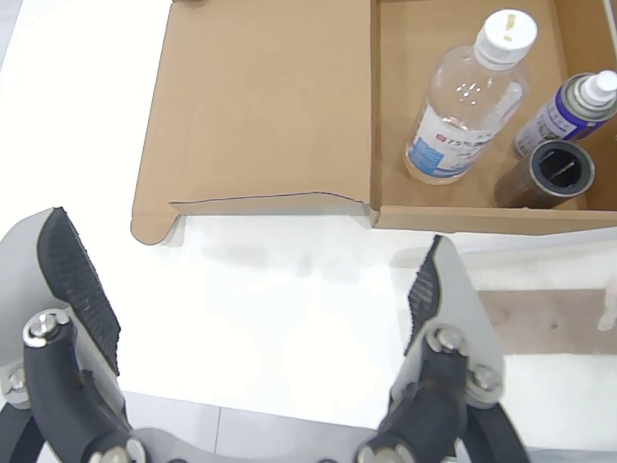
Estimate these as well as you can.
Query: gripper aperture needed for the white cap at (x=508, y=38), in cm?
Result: 2.9 centimeters
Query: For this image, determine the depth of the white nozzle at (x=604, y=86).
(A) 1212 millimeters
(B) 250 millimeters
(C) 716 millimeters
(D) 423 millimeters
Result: B
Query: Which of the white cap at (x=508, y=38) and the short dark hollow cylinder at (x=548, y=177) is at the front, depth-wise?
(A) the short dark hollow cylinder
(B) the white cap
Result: B
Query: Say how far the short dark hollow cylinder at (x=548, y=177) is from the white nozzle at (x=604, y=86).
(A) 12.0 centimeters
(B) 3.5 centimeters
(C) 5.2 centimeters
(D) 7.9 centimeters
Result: D
